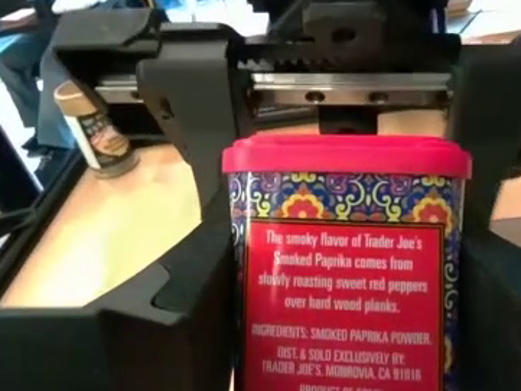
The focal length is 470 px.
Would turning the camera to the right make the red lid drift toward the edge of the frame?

no

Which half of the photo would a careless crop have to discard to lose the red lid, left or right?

right

